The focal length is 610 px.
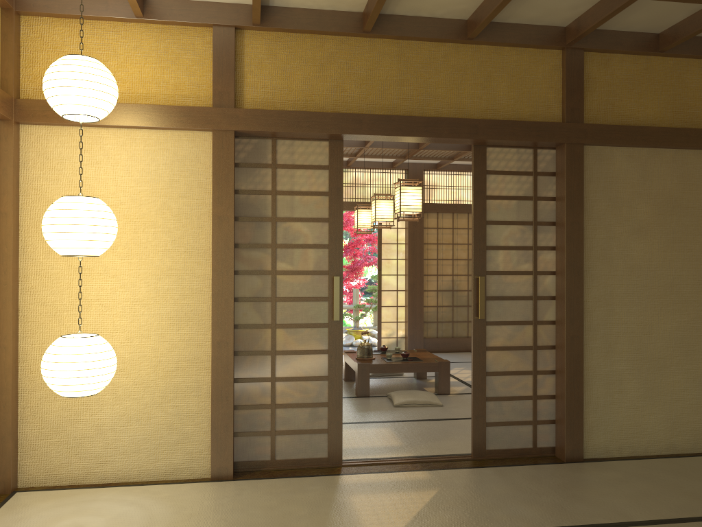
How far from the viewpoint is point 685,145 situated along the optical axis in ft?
14.4

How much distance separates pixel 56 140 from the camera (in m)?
3.77

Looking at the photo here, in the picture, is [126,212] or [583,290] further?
[583,290]

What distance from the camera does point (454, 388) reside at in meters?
6.79

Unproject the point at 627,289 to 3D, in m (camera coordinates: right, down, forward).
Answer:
(2.00, 0.19, 4.39)

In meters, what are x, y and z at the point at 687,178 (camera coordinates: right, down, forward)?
(2.47, -0.62, 4.47)

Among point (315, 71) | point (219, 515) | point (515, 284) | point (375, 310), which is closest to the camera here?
point (219, 515)

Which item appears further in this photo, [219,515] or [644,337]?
[644,337]

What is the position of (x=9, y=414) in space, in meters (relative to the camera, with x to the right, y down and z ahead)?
(-2.04, 0.90, 3.63)

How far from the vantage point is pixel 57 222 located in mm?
2982

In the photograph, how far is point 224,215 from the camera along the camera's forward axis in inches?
153

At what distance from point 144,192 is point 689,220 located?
385cm

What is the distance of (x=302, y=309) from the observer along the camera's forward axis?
13.6 ft

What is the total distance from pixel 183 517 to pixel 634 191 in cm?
368

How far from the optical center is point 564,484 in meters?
3.78

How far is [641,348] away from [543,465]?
1126 millimetres

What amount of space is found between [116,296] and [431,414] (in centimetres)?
305

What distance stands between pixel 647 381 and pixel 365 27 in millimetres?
3188

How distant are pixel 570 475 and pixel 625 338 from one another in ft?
3.60

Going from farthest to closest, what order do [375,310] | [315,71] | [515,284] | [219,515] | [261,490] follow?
[375,310], [515,284], [315,71], [261,490], [219,515]

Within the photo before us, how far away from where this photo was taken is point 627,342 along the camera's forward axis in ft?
14.4

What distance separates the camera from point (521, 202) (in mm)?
4399

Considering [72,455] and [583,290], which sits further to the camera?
[583,290]
